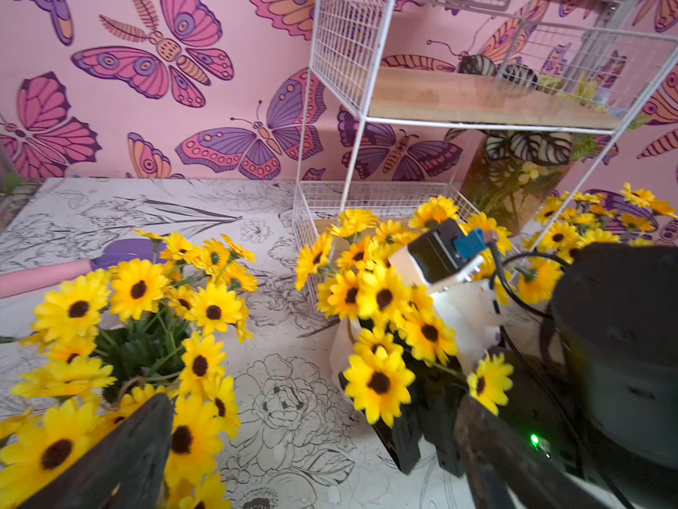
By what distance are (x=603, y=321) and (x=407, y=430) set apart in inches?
4.90

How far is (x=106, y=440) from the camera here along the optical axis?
64 mm

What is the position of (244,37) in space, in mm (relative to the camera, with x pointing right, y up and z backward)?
(-166, 354, -476)

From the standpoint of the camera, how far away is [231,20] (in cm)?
45.7

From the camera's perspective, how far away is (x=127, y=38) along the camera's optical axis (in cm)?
42.5

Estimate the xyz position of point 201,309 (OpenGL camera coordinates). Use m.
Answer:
(-0.094, -0.034, -0.187)

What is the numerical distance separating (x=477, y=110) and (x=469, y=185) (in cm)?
39.9

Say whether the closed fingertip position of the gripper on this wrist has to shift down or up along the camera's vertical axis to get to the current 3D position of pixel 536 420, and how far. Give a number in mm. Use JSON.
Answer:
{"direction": "down", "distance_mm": 38}

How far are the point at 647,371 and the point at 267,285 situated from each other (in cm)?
36.0

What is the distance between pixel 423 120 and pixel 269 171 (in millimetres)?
460

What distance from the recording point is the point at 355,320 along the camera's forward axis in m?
0.20

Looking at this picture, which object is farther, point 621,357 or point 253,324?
point 253,324

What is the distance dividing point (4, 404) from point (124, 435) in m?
0.32

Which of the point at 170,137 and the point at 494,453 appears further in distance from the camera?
the point at 170,137

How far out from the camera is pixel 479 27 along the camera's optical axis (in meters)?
0.60

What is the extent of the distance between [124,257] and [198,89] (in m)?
0.32

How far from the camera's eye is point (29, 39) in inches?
15.24

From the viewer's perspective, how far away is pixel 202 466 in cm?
12.9

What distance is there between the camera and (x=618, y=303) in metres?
0.12

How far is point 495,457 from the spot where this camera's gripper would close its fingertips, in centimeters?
5.3

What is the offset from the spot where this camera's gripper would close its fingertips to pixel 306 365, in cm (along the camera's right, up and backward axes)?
(-3.1, -7.1, -23.3)

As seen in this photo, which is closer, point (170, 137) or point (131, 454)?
point (131, 454)

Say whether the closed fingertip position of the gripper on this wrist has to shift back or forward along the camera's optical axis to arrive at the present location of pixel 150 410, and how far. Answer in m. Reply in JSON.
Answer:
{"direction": "back", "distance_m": 0.021}

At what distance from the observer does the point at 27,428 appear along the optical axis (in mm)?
113

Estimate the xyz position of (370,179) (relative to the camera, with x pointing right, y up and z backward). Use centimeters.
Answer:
(7.7, 18.1, -73.4)

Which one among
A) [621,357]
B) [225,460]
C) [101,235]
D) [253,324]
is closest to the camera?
[621,357]

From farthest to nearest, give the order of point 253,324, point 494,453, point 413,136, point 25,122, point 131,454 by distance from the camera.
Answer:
point 413,136
point 25,122
point 253,324
point 494,453
point 131,454
